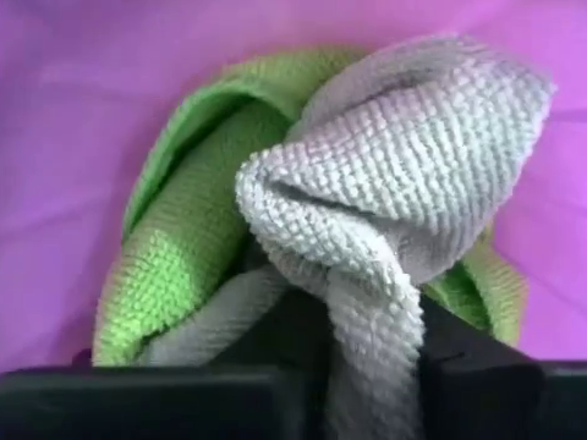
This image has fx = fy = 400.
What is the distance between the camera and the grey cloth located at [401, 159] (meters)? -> 0.073 meters
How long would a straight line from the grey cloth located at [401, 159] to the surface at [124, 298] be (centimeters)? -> 6.7 centimeters
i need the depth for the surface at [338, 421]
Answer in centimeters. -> 7.3 centimeters
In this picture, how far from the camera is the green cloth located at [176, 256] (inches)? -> 3.6 inches
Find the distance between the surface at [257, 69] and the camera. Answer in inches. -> 4.2 inches
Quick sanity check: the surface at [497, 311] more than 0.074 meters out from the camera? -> yes
